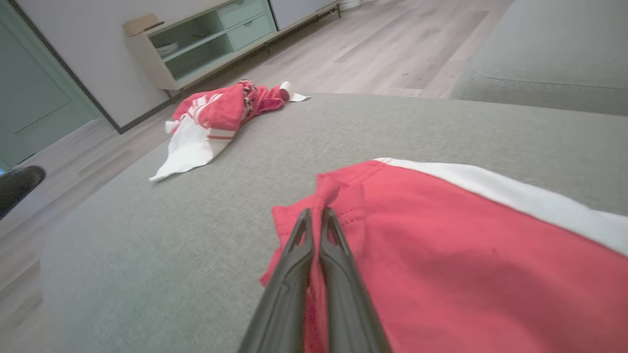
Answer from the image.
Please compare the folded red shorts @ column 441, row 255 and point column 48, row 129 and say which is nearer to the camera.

the folded red shorts @ column 441, row 255

